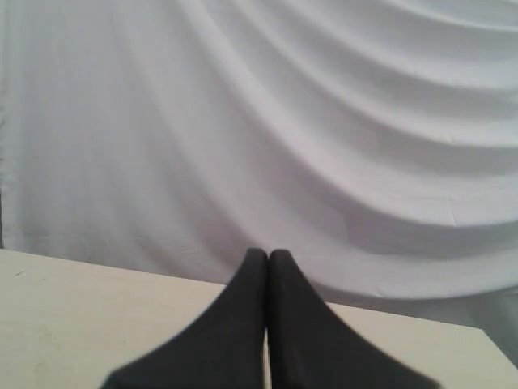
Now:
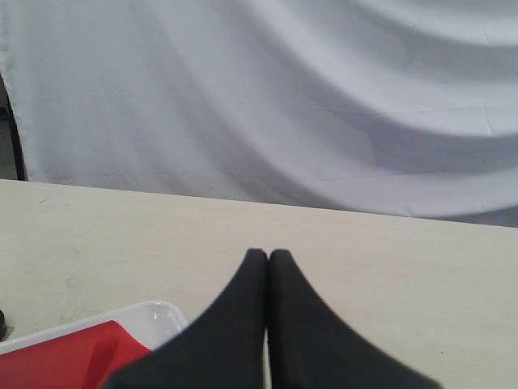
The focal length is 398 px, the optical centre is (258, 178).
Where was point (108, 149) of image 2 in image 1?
[88, 211]
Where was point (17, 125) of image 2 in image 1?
[1, 180]
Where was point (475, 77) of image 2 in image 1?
[442, 170]
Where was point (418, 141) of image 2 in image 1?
[389, 225]
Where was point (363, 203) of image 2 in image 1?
[335, 280]
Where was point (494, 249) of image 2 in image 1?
[452, 350]
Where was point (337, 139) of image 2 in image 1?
[313, 217]
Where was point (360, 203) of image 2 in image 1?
[332, 281]
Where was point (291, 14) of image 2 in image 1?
[277, 101]
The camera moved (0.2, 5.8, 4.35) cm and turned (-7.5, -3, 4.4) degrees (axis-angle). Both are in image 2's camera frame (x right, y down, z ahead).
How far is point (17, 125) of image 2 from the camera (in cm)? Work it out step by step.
Match in image 1: (1, 180)
Lens distortion: small
Without the rotation = (1, 180) rotated by (7.5, 3, -4.4) degrees = (27, 147)
Parallax in y = 147 - 125 = 22 px
Pixels from centre = 147 - 178 = -31 px
Depth = (focal length * move down - pixels from centre * move ahead) / parallax = (398 * 5.8 - (-31) * 4.35) / 22 = (2308.4 - (-134.85)) / 22 = 2443.25 / 22 = 111.1 cm
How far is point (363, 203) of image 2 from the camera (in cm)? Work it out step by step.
Match in image 1: (335, 280)
Lens distortion: small
Without the rotation = (335, 280) rotated by (7.5, 3, -4.4) degrees = (360, 220)
Parallax in y = 220 - 203 = 17 px
Pixels from centre = 220 - 178 = 42 px
Depth = (focal length * move down - pixels from centre * move ahead) / parallax = (398 * 5.8 - 42 * 4.35) / 17 = (2308.4 - 182.7) / 17 = 2125.7 / 17 = 125.0 cm
